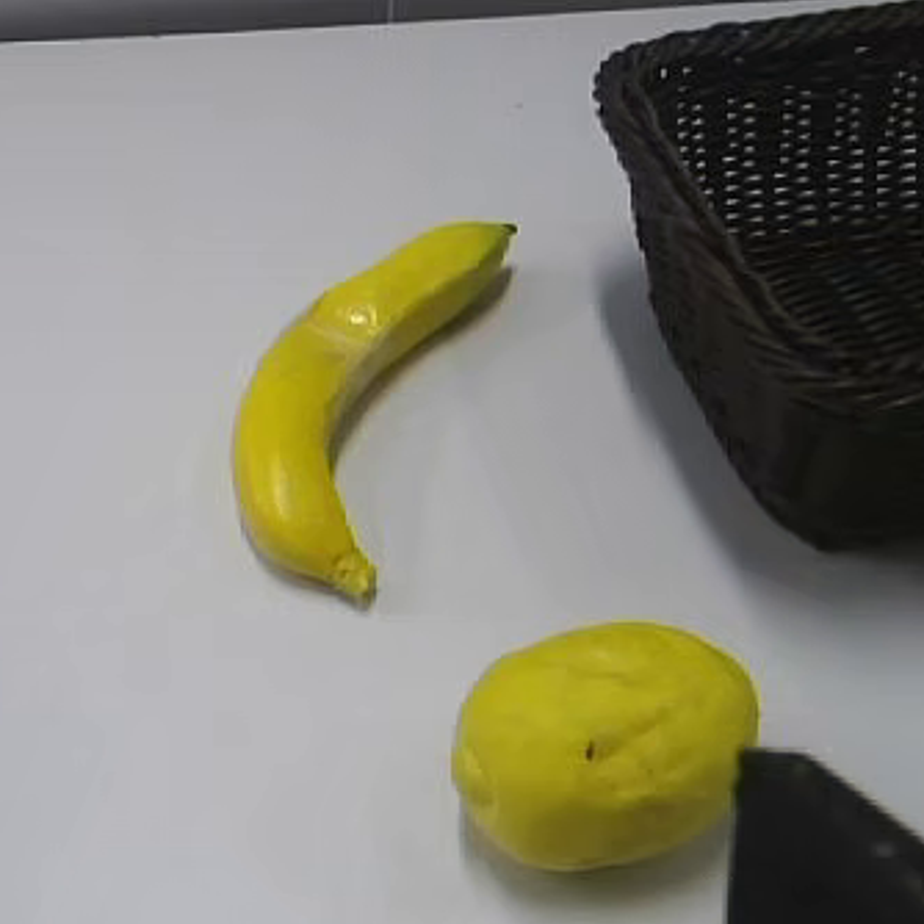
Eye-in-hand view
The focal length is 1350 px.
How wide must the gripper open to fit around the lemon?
8.5 centimeters.
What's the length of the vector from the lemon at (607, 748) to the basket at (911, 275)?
29.7 centimeters.
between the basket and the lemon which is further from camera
The basket.
